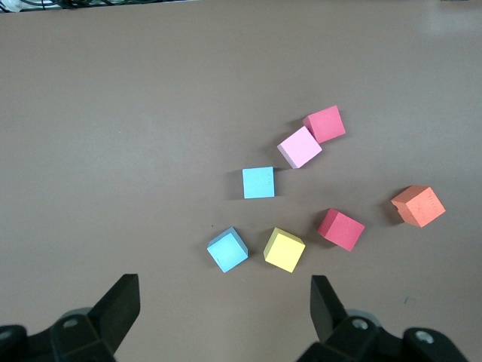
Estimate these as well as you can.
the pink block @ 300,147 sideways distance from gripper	right: 12.1 cm
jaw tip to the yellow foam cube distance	43.5 cm
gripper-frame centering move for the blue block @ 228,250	left: 2.0 cm / down: 10.8 cm
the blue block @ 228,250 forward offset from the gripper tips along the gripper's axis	41.5 cm
